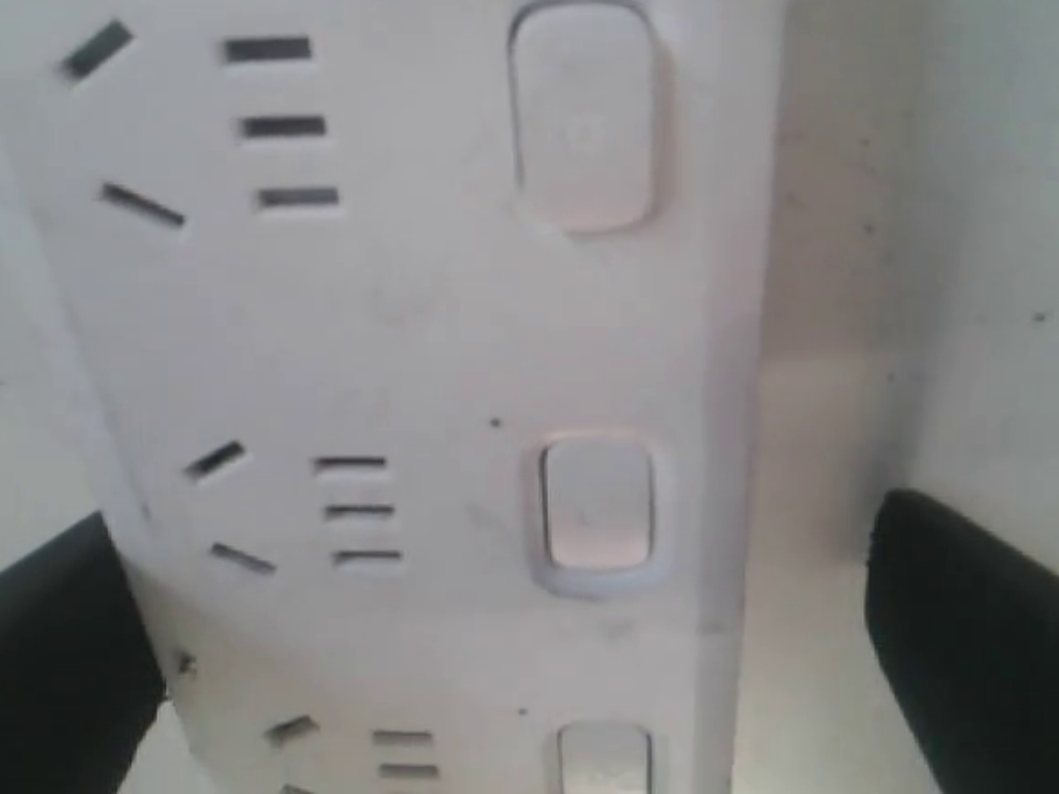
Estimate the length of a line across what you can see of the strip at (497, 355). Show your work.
Real size ~ 6.7 cm
Edges: (50, 355), (756, 355)
Apparent size = 756 - 50 = 706 px
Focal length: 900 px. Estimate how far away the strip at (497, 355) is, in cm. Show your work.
Distance from the camera = focal length * real size / apparent size = 900 * 6.7 / 706 = 8.5 cm
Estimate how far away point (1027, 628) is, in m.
0.087
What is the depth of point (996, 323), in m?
0.111
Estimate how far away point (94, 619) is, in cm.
9.7
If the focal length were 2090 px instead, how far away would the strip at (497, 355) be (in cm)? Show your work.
Distance from the camera = focal length * real size / apparent size = 2090 * 6.7 / 706 = 19.8 cm
